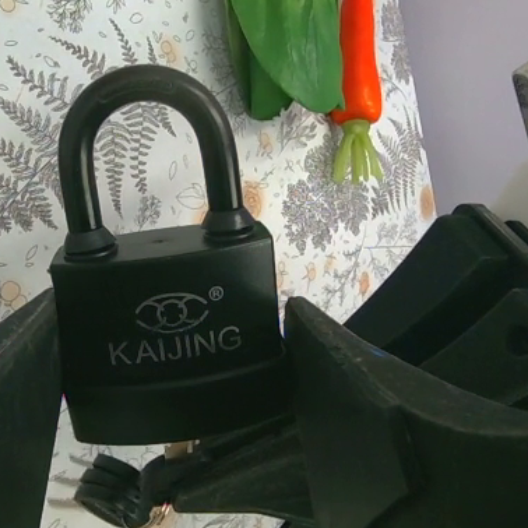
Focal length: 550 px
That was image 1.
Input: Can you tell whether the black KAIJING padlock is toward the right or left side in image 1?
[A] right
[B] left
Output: [B]
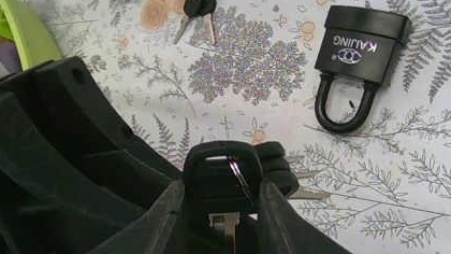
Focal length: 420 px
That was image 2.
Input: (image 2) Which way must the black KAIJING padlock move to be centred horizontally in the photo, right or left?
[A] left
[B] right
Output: [A]
